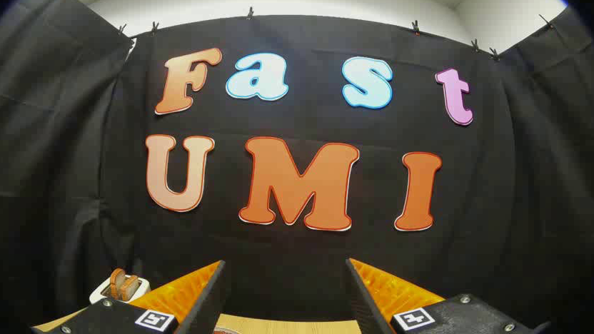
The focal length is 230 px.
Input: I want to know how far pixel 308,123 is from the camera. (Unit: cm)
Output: Approx. 75.8 cm
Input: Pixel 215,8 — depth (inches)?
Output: Approx. 33.5 in
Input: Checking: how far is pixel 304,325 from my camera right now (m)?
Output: Approx. 0.569 m
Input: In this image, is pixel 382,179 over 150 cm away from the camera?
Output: No
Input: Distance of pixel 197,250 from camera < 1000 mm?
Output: Yes
